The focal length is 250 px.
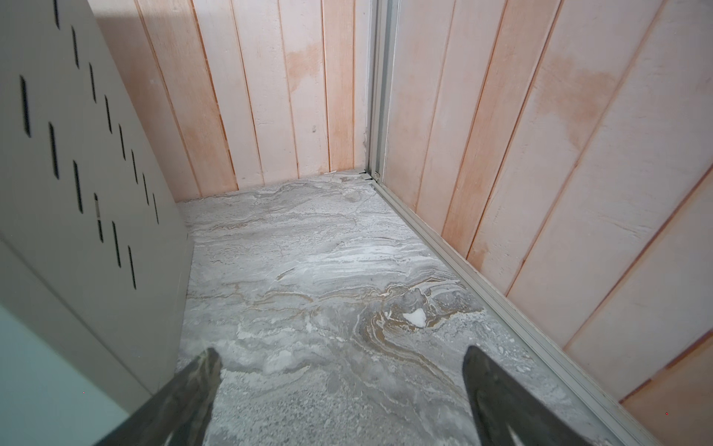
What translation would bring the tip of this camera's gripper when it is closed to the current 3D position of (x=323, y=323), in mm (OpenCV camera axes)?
(-14, 43, 142)

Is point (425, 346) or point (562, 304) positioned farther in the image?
point (562, 304)

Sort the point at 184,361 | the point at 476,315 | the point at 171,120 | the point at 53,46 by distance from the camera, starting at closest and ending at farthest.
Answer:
the point at 53,46 → the point at 184,361 → the point at 476,315 → the point at 171,120

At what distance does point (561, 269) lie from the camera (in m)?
0.249

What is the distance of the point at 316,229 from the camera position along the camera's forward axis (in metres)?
0.352

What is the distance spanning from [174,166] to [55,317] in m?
0.381

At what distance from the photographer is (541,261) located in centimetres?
26.6

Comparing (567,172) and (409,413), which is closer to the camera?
(409,413)

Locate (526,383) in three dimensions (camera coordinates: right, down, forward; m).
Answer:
(0.146, 0.121, 0.194)

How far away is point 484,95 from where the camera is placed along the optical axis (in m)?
0.295

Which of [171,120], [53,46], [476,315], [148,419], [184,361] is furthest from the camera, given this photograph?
[171,120]

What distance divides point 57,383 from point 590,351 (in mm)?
390

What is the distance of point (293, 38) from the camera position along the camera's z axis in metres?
0.399

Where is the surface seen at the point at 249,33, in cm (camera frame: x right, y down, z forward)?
(-13.6, -26.3, 37.8)

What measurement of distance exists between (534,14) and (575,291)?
250 millimetres

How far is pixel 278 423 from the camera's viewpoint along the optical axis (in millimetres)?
176

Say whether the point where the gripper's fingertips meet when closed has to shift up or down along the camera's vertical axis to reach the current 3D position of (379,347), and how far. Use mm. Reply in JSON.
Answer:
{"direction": "down", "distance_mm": 55}

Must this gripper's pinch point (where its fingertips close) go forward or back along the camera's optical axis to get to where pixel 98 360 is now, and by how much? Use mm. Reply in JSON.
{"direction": "forward", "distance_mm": 32}

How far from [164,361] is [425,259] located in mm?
268

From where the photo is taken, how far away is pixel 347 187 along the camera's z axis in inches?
17.58

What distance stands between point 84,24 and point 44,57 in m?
0.078

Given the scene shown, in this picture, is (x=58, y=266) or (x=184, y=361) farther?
(x=184, y=361)

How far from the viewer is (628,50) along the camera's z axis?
183 millimetres

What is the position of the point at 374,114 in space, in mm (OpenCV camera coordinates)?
(68, -190, 486)

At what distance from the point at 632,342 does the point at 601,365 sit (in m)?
0.037

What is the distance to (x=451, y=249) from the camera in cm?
37.8

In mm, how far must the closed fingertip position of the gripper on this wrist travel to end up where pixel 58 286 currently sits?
127
